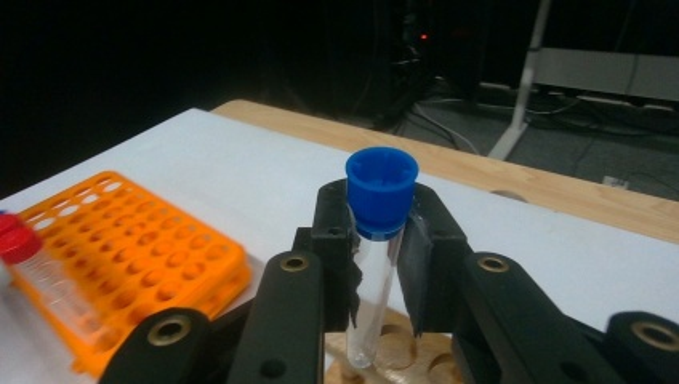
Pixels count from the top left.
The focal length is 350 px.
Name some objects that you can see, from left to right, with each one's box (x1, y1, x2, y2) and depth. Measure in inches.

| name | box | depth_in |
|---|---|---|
| red-capped test tube | [0, 224, 107, 344] | 7.9 |
| orange tube rack | [10, 171, 251, 378] | 11.5 |

